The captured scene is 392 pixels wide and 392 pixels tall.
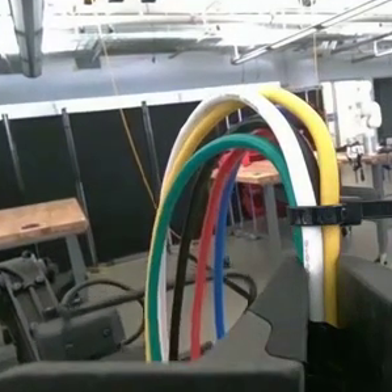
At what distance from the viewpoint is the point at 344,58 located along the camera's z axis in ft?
17.73

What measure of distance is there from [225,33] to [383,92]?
2212 mm

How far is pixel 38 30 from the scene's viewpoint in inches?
146.29

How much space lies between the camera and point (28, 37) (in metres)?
3.85

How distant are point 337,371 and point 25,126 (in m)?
4.72

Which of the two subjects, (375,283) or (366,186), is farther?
(366,186)

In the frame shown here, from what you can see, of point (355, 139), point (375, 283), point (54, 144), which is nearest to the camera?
point (375, 283)

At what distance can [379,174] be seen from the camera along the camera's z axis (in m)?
3.32

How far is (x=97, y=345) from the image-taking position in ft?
1.12

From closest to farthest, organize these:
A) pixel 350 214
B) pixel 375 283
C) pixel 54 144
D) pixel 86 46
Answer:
pixel 375 283, pixel 350 214, pixel 54 144, pixel 86 46

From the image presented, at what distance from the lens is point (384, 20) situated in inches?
200.16

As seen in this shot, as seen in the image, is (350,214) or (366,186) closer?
(350,214)

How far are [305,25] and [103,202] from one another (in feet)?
10.96

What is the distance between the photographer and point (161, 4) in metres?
4.91

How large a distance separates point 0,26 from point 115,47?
116.8 cm

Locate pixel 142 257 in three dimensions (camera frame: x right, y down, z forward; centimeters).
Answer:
(-57.7, 69.2, 491.2)

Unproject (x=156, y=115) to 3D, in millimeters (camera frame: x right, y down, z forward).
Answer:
(-424, -924, 4986)

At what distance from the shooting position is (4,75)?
520.5cm

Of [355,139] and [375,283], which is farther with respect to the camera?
[355,139]

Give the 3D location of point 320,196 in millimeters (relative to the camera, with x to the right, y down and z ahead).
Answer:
(29, 0, 95)

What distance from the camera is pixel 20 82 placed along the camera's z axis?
525.4 centimetres

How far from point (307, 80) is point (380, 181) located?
105.92 inches

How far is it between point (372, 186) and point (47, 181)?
3.12m
